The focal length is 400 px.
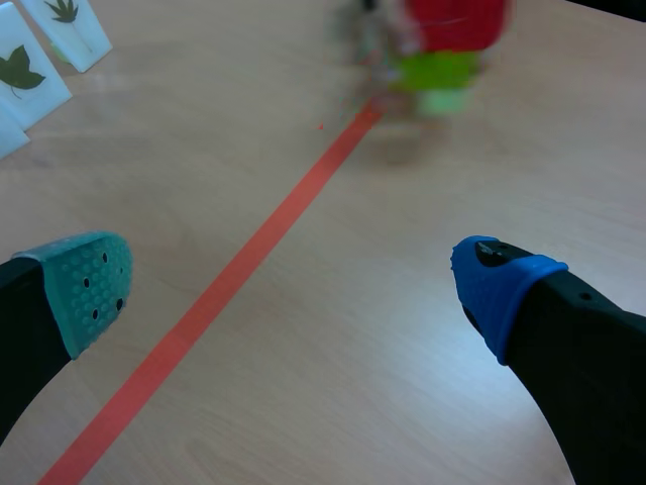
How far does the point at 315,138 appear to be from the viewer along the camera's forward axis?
0.373 meters

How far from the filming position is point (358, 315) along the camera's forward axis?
0.933ft

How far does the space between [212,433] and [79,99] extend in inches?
14.24

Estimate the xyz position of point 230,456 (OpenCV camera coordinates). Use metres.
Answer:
(-0.060, 0.131, 0.238)

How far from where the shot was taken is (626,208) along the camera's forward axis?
1.089 feet

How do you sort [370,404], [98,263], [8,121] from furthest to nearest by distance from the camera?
1. [8,121]
2. [370,404]
3. [98,263]

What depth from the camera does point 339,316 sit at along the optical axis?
0.284 metres

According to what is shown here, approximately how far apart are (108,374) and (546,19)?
586 millimetres

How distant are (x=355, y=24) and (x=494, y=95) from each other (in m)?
0.188

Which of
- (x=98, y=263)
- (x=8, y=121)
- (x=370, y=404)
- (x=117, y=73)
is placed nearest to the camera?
(x=98, y=263)

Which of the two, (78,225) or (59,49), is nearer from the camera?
(78,225)

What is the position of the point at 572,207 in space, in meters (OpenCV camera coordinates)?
(0.207, -0.028, 0.332)

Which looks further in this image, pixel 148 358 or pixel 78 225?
pixel 78 225

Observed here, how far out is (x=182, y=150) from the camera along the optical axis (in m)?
0.367

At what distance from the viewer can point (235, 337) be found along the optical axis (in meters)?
0.276

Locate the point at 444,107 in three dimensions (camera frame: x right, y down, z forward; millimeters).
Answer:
(115, -133, 393)

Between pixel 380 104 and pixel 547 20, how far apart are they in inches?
10.26

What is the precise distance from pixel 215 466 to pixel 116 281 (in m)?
0.183

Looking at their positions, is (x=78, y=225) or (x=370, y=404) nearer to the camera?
(x=370, y=404)

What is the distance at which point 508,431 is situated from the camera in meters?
0.245

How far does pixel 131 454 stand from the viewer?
23.9 cm

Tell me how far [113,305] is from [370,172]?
0.279 meters

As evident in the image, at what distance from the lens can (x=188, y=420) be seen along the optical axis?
249mm
